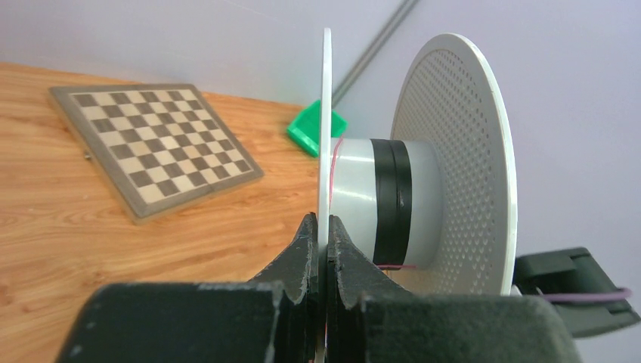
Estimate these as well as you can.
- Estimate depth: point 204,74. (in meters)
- 0.785 meters.
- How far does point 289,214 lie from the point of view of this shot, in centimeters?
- 72.9 centimeters.
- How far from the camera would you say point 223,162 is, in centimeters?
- 67.1 centimeters.
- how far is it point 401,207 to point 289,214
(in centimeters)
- 58.2 centimeters.
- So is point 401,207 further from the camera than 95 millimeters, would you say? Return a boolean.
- True
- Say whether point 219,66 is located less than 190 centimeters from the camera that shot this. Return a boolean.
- True
